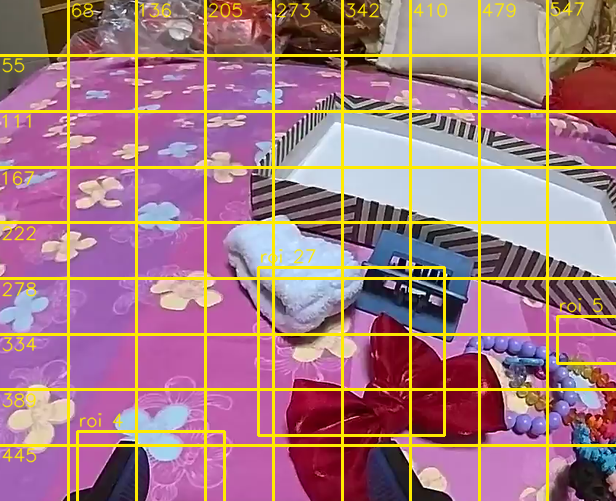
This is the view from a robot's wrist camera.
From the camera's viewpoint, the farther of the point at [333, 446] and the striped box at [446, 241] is the striped box at [446, 241].
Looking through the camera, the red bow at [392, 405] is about 19.2 cm away.
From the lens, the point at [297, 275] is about 23.0 cm away.
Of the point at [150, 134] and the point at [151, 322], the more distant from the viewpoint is the point at [150, 134].
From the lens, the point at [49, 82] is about 62.1 cm away.
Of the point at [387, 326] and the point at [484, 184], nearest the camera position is the point at [387, 326].
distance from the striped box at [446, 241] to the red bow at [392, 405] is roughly 13.6 cm
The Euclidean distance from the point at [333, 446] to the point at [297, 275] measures 8.9 cm.
